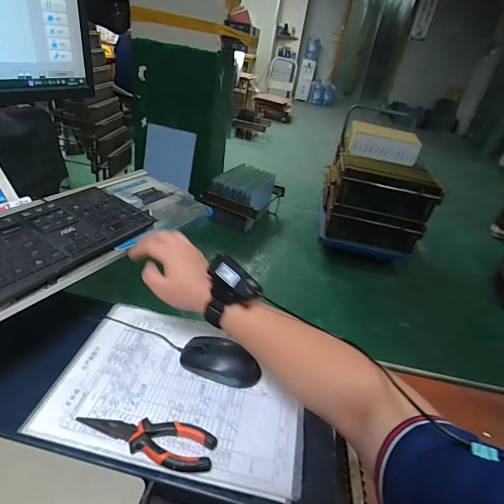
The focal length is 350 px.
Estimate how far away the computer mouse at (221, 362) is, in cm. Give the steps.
Edge pixels: (184, 346), (261, 375)
Actual span across the line of sight ≈ 11.5 cm
Apparent span = √((261 − 184)² + (375 − 346)²) = 82 px
Distance from the camera = focal length × actual span / apparent span = 350 × 11.5 / 82 = 49.1 cm
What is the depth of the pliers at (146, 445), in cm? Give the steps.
Edge pixels: (78, 417), (210, 449)
Actual span across the line of sight ≈ 15.3 cm
Apparent span = √((210 − 78)² + (449 − 417)²) = 136 px
Distance from the camera = focal length × actual span / apparent span = 350 × 15.3 / 136 = 39.4 cm
